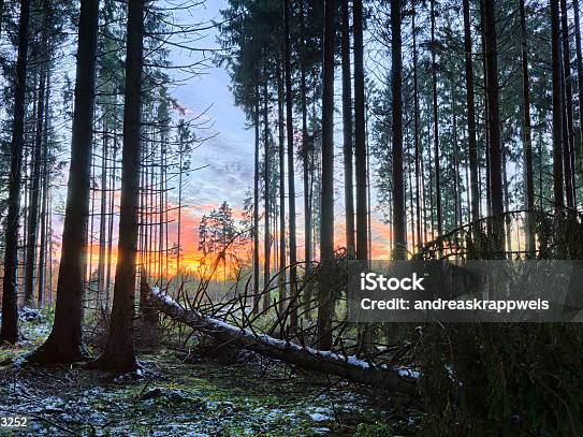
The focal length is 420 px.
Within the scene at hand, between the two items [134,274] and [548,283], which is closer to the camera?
[548,283]

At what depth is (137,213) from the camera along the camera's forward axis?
7.06m

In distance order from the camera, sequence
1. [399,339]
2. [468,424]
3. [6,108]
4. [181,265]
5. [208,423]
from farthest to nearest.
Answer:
[6,108]
[181,265]
[208,423]
[399,339]
[468,424]

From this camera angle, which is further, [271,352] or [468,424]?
[271,352]

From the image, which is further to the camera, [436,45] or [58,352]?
[436,45]

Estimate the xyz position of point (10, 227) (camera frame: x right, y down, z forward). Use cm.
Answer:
(-655, 20, 973)

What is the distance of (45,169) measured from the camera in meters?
22.0

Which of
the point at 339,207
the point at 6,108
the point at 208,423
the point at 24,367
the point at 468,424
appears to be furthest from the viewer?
the point at 339,207

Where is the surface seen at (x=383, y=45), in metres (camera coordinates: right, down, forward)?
(2.61, -4.88, 11.86)

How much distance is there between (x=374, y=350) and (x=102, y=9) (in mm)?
15281

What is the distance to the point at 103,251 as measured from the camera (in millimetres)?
29525

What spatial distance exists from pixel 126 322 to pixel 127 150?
286cm

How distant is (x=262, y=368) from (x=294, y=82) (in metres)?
12.8

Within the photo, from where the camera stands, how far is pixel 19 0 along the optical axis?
9344 millimetres

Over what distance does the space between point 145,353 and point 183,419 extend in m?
5.06

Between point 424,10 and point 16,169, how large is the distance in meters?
12.3

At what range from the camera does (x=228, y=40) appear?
60.9 ft

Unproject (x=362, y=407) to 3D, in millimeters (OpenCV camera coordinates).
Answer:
(852, 2273, 5052)

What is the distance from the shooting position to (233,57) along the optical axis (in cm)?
1822

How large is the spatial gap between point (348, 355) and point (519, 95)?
18.9 metres

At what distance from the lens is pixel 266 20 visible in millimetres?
15651

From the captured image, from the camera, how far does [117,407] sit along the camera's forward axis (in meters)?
4.93

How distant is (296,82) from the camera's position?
17205mm
